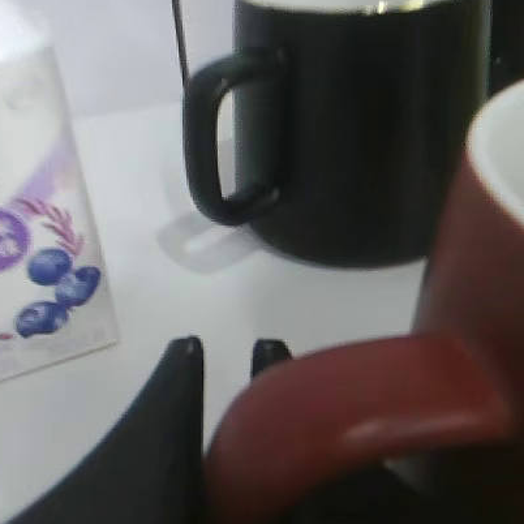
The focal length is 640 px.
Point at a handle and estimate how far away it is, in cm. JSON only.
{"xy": [329, 413], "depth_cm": 6.7}
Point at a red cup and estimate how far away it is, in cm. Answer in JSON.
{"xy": [499, 403], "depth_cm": 6.6}
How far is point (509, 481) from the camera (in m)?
0.072
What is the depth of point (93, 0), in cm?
33.5
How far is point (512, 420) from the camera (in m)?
0.066
